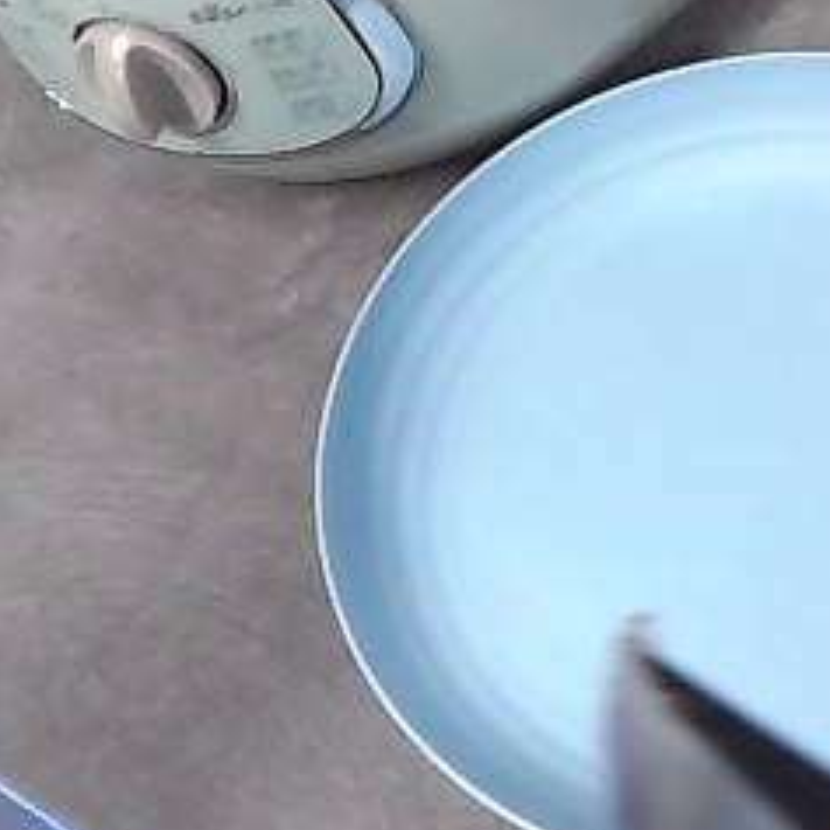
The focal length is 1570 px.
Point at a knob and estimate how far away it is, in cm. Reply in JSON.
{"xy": [155, 85], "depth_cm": 38.7}
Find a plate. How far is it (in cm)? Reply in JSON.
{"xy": [810, 362], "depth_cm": 37.5}
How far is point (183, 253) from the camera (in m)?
0.48
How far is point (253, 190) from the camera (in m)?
0.47
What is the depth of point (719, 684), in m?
0.35
